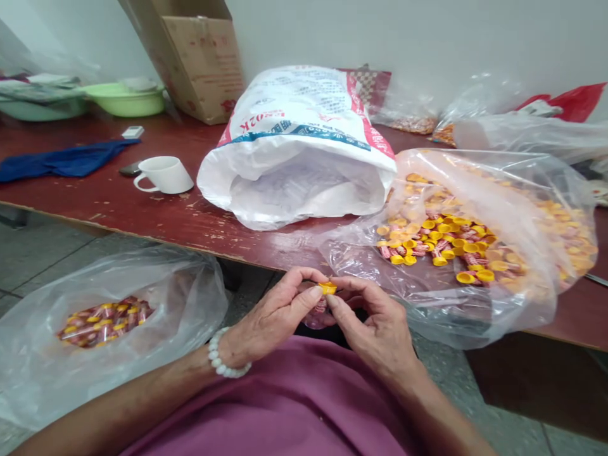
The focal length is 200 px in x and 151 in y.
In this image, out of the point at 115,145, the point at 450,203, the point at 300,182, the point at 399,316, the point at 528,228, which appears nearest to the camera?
the point at 399,316

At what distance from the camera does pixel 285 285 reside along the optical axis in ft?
0.69

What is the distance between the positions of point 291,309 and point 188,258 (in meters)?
0.47

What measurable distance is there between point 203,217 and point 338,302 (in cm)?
40.9

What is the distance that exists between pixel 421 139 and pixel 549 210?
0.70 metres

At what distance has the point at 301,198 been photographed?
52.2cm

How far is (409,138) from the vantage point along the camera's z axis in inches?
39.06

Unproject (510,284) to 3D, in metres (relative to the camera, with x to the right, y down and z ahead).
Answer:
(0.352, 0.128, 0.330)

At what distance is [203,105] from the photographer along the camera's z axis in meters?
0.84

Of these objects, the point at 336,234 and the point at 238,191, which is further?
the point at 238,191

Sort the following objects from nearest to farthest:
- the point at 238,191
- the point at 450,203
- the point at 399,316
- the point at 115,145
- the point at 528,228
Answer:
the point at 399,316, the point at 528,228, the point at 450,203, the point at 238,191, the point at 115,145

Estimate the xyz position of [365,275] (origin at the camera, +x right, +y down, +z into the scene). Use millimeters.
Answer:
(111, 114, 357)

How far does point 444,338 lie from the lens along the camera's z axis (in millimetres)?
298

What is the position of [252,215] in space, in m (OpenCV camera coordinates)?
(-0.121, -0.040, 0.465)

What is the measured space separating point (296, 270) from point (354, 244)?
9.01 inches

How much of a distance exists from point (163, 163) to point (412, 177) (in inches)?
24.59

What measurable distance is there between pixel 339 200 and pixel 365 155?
14.9 centimetres

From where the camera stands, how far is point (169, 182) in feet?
1.70

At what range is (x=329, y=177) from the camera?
0.61 m

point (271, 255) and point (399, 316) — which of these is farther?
point (271, 255)

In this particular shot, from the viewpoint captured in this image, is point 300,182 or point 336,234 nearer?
point 336,234

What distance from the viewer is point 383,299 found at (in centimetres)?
20.4

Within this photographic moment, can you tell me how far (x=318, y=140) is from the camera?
38.7cm
